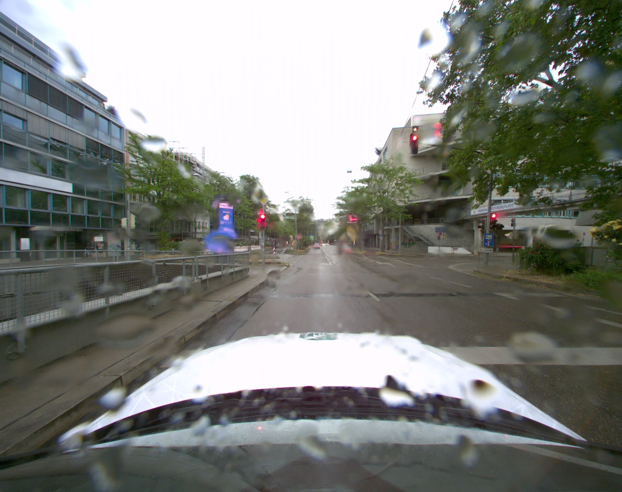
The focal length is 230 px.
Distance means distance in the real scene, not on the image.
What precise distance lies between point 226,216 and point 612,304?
716 inches

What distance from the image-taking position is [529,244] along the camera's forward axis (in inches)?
410

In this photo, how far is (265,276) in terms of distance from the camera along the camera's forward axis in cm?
1049

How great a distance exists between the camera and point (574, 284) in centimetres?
756

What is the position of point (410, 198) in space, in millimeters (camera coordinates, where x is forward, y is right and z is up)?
(41944, 17109, 8289)

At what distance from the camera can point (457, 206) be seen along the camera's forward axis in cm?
4006

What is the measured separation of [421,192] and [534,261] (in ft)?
113

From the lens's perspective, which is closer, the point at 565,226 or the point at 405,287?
the point at 405,287

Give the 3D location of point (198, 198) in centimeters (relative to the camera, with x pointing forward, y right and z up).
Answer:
(2920, -1471, 569)

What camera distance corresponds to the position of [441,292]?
7.34 m

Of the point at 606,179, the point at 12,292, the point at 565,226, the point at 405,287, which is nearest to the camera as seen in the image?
the point at 12,292

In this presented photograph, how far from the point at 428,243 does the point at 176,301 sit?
41643 mm

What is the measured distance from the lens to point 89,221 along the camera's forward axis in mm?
24132

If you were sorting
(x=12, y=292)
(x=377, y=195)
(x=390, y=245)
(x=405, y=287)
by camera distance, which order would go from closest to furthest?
(x=12, y=292) → (x=405, y=287) → (x=377, y=195) → (x=390, y=245)

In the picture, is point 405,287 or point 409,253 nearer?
point 405,287

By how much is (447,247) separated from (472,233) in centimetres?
455

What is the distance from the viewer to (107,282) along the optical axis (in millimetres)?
3522

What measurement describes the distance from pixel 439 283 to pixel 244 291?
24.5 feet

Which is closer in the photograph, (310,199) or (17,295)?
(17,295)

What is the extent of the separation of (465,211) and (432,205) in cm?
637

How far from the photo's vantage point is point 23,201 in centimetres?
1901

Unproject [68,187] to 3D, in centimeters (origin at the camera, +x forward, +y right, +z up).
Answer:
(2182, -2310, 523)

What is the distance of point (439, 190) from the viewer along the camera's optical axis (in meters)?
41.0
